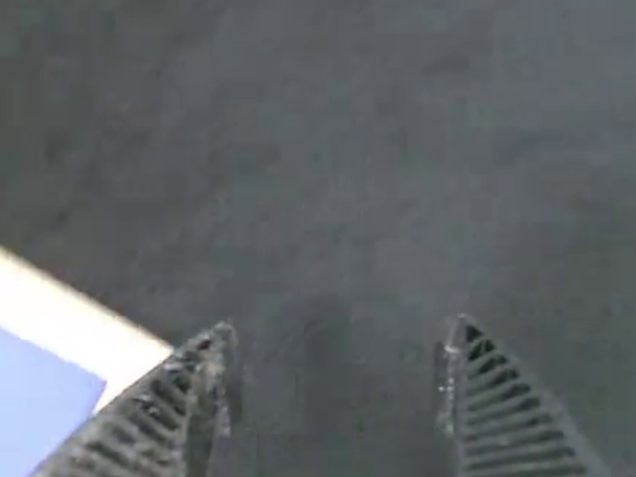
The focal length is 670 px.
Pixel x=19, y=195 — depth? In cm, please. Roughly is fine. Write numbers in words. Fourteen centimetres
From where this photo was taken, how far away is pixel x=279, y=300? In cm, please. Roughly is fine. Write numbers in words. Fifteen centimetres
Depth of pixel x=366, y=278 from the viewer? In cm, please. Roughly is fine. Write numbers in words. Sixteen centimetres
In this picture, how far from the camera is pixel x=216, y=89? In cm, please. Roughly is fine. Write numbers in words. Fifteen centimetres
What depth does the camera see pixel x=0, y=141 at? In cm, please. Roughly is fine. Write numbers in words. Fourteen centimetres
